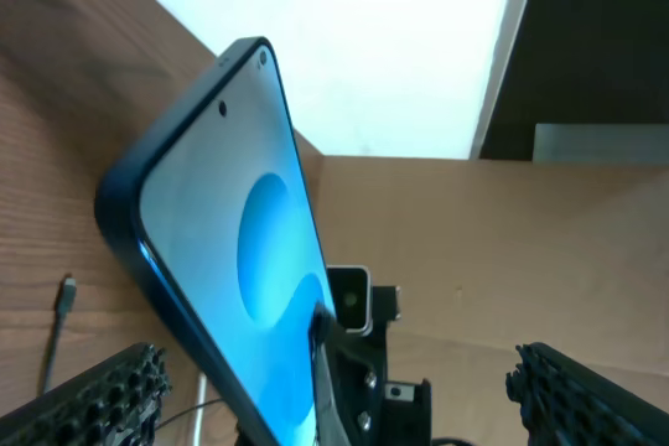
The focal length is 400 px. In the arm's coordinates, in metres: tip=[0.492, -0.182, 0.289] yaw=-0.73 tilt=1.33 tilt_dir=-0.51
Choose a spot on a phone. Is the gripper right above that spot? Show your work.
Phone: pixel (228, 236)
Where the gripper would land: (255, 353)
Offset right in the picture ≈ -0.007 m
Offset up in the picture ≈ 0.032 m
Picture right, in the arm's axes = (cos(yaw), sin(yaw)) = (cos(-0.73), sin(-0.73)) = (0.745, -0.667)
Picture up, in the arm's axes = (-sin(yaw), cos(yaw)) = (0.667, 0.745)
Move = offset right * picture right + offset up * picture up = -0.007 * (0.745, -0.667) + 0.032 * (0.667, 0.745) = (0.016, 0.029) m
New position = tip + move = (0.492, -0.182) + (0.016, 0.029) = (0.508, -0.153) m
Length of the move = sqrt(0.016^2 + 0.029^2) = 0.033 m
Lined up (within 0.02 m)? 0.033 >= 0.02, so no
